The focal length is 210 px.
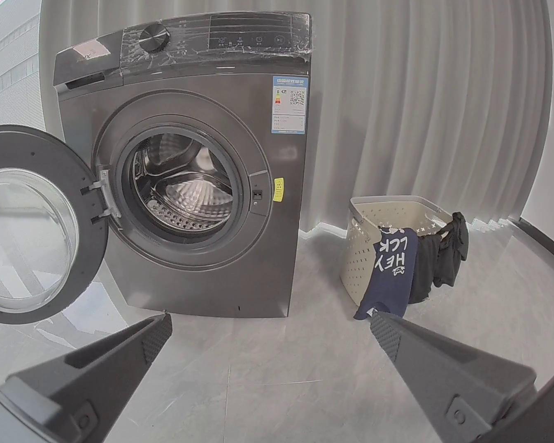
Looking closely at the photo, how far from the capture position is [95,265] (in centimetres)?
44.4

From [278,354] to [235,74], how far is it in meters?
0.740

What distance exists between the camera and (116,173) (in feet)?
1.400

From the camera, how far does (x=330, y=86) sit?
81.7 centimetres

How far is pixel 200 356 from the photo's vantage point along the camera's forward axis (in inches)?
22.71

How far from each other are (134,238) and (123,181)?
16.7 cm

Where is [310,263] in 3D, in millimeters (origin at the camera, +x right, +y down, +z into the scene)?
(157, 195, 993)

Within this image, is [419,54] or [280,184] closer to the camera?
[280,184]

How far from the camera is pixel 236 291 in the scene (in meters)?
0.622

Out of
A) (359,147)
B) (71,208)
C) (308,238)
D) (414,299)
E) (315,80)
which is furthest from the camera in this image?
(308,238)

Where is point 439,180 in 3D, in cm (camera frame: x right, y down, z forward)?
(97.7, -23.0, 108.9)

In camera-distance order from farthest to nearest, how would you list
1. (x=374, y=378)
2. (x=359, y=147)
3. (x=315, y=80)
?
1. (x=359, y=147)
2. (x=315, y=80)
3. (x=374, y=378)

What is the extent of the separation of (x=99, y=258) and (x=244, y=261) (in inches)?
15.36

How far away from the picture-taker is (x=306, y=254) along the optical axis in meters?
1.047

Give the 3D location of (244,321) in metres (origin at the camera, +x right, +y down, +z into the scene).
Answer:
(-0.111, 0.349, 0.703)

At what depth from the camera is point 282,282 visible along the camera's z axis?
609 millimetres

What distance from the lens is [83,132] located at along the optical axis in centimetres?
36.4

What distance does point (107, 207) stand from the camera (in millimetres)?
462

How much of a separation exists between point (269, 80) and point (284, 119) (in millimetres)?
80

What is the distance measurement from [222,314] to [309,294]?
34.4cm

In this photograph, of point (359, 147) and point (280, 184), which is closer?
point (280, 184)

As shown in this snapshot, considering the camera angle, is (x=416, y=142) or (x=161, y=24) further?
(x=416, y=142)

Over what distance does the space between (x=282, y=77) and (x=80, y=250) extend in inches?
23.84
